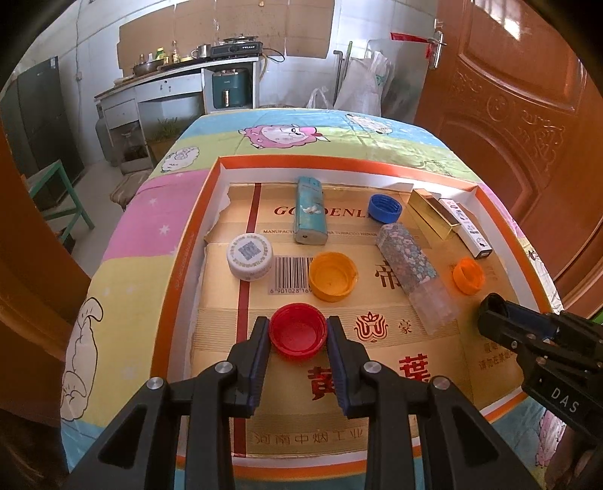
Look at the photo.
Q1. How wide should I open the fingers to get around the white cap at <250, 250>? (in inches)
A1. 1.1

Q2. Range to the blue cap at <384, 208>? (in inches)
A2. 7.5

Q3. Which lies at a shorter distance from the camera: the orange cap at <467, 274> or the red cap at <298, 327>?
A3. red cap

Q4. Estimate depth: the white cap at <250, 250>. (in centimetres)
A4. 14.0

